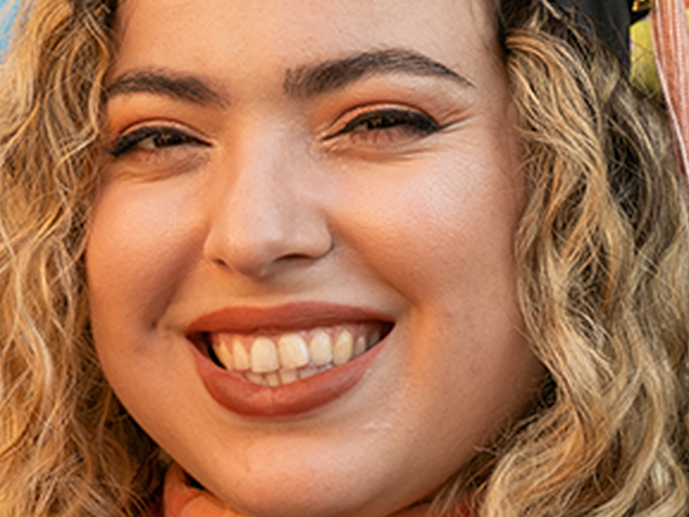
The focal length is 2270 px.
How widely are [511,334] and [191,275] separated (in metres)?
0.19

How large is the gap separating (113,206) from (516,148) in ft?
0.81

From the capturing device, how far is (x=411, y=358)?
135cm

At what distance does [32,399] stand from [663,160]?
454mm

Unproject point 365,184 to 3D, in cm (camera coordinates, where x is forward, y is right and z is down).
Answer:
(133, 1, -4)

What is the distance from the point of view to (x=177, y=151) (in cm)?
141

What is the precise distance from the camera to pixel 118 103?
1408 millimetres

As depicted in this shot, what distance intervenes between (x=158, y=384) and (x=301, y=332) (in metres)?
0.11

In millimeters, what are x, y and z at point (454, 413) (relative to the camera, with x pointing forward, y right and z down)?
(1368, 66, 93)

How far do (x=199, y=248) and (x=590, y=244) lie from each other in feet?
0.77

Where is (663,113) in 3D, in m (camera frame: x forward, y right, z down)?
(1.49, 0.21, -0.10)

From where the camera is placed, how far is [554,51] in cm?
137

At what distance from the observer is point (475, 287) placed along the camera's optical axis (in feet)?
4.45

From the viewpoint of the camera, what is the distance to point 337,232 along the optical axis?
1.33 meters

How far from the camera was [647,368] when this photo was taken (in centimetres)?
142

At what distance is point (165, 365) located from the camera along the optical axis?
1400 millimetres

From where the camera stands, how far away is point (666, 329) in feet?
4.77
